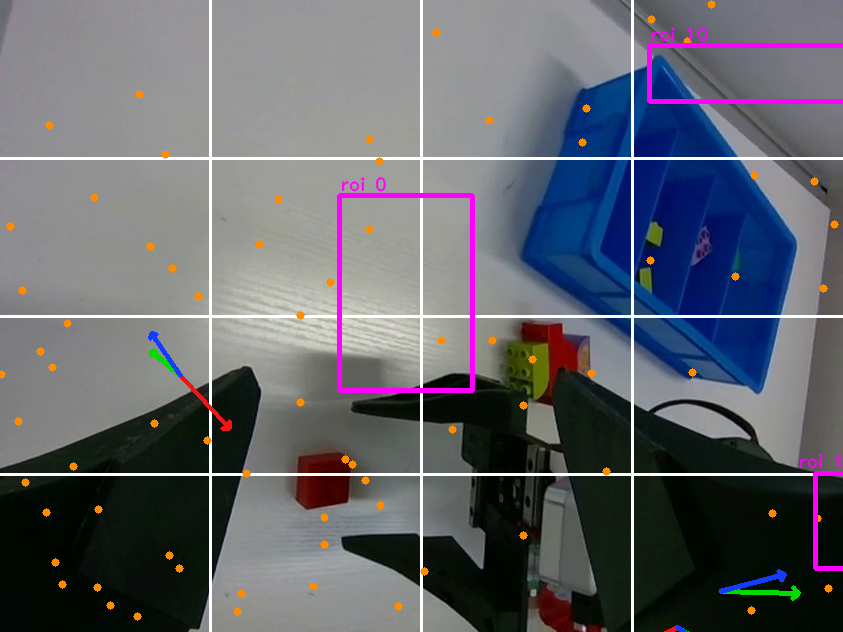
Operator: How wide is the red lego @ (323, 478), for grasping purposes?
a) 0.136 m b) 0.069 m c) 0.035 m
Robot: c
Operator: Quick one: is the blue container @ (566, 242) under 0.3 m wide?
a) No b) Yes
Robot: b
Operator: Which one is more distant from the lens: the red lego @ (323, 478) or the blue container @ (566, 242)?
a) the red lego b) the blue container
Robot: b
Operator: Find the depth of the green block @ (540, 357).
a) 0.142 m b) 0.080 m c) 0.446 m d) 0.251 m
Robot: c
